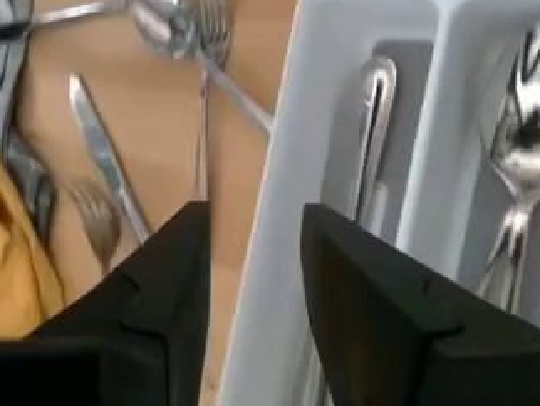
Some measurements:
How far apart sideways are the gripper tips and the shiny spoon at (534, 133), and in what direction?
right 10.9 cm
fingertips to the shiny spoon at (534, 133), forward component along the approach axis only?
9.0 cm
